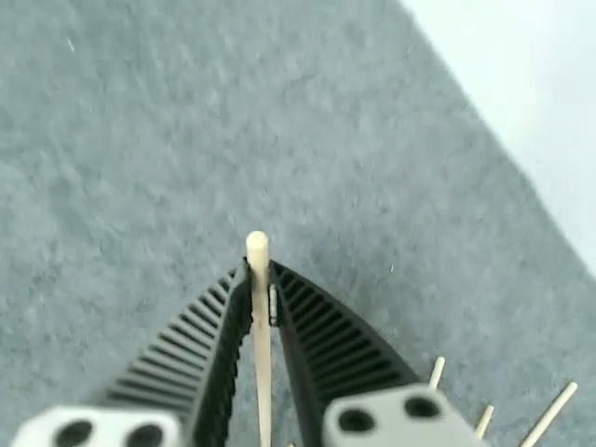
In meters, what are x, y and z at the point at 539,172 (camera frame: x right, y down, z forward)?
(0.205, -0.044, 0.355)

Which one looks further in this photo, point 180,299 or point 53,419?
point 180,299

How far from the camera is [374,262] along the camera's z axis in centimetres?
29.5

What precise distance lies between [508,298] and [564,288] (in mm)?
57

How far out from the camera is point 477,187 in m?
0.338

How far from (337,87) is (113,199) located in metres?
0.172

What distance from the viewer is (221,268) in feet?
0.858

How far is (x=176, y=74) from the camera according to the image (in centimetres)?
27.1

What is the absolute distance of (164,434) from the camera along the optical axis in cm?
6.9

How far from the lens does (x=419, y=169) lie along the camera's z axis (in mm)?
319

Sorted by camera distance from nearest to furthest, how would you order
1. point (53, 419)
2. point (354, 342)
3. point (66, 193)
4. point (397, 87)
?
1. point (53, 419)
2. point (354, 342)
3. point (66, 193)
4. point (397, 87)

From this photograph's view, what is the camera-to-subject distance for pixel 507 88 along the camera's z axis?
0.342 m

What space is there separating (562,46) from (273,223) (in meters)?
0.234

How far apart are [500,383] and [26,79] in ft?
1.221

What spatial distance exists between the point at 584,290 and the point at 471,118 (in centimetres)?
17.0

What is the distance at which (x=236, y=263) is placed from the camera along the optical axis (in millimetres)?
265

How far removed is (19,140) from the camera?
0.782 ft

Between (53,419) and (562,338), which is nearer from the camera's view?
(53,419)

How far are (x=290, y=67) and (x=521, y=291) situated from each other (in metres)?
0.247

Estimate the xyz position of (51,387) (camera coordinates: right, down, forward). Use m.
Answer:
(-0.132, 0.088, 0.228)

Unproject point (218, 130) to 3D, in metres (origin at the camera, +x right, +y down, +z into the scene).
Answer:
(-0.050, -0.061, 0.274)

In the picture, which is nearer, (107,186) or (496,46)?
(107,186)

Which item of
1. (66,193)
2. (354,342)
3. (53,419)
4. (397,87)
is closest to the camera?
(53,419)
